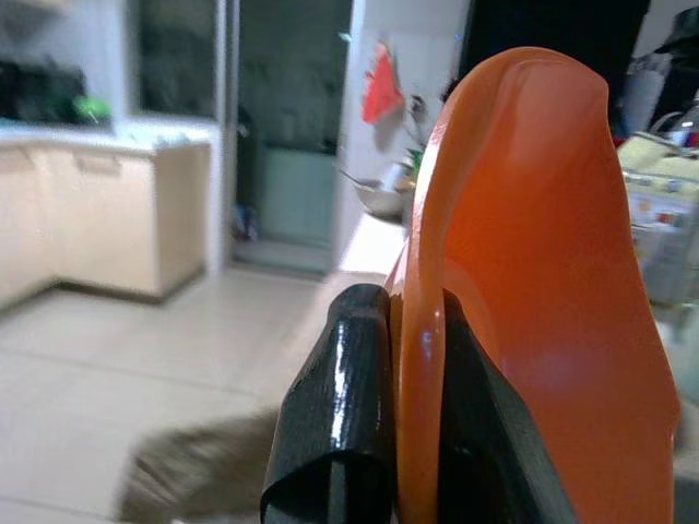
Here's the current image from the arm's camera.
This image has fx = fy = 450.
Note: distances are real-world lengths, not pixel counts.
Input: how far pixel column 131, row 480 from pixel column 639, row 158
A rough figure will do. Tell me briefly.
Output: Straight line: 77 cm.
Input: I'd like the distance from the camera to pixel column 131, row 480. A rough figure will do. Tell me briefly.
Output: I'd estimate 35 cm.
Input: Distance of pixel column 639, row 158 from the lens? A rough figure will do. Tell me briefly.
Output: 67 cm or so.
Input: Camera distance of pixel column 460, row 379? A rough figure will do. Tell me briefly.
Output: That's 6 cm.
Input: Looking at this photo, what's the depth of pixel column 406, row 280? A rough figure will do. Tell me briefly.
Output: Depth: 7 cm.
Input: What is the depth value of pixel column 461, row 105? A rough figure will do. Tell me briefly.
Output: Its depth is about 8 cm.
